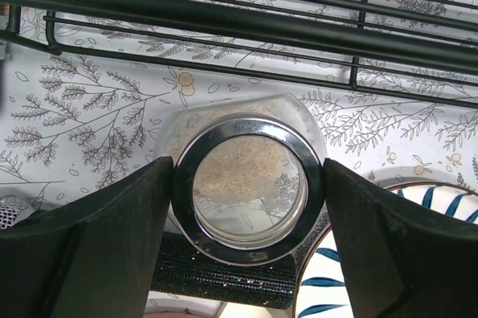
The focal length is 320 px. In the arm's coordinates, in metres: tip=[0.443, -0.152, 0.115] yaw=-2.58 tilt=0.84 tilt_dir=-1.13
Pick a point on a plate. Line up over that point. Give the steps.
Plate: at (322, 297)
Going straight down, the gripper lands at: (233, 146)
Offset right in the picture ≈ 0.071 m
Offset up in the picture ≈ -0.122 m
Picture right, in the arm's axes = (cos(yaw), sin(yaw)) = (cos(-2.58), sin(-2.58)) = (-0.846, -0.533)
Picture up, in the arm's axes = (-sin(yaw), cos(yaw)) = (0.533, -0.846)
Move = offset right × picture right + offset up × picture up = 0.071 × (-0.846, -0.533) + (-0.122) × (0.533, -0.846) = (-0.125, 0.065) m
New position = tip + move = (0.443, -0.152) + (-0.125, 0.065) = (0.318, -0.087) m
Length of the move = √((-0.125)² + 0.065²) = 0.141 m
Already lined up (within 0.02 m)? 0.141 ≥ 0.02, so no
